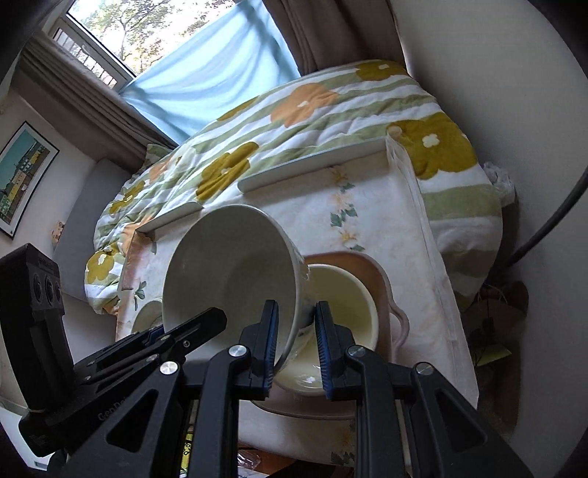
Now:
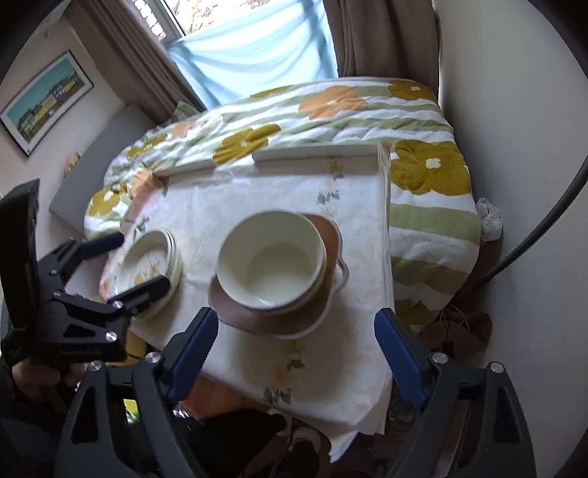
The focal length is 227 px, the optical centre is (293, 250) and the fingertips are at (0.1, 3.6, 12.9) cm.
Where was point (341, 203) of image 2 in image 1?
[361, 219]
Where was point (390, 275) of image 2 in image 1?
[451, 297]
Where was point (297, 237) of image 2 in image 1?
[338, 293]
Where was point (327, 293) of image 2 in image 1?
[388, 350]
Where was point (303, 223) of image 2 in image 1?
[341, 278]
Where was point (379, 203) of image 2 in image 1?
[405, 208]
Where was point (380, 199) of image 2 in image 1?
[405, 203]
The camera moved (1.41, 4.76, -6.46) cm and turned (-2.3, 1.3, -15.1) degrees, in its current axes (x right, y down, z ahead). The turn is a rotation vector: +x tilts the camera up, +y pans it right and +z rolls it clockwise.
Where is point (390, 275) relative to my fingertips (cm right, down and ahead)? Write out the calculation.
Same point in image 1: (451, 297)
Lens distortion: too large to triangulate
Depth by eye ≈ 26.5 cm
Right of the camera ≈ 12.2 cm
Down from the camera ≈ 3.2 cm
Offset = (right, down, depth) − fingertips = (12.2, 3.2, 26.5) − (0.1, 3.6, 12.9) = (12.1, -0.4, 13.6) cm
Is that point where the fingertips would close? no
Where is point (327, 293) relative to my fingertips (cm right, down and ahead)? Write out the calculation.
Same point in image 1: (388, 350)
Lens distortion: too large to triangulate
Depth by eye ≈ 21.8 cm
Right of the camera ≈ 3.4 cm
Down from the camera ≈ 4.3 cm
Offset = (right, down, depth) − fingertips = (3.4, 4.3, 21.8) − (0.1, 3.6, 12.9) = (3.3, 0.7, 8.9) cm
Is that point where the fingertips would close? no
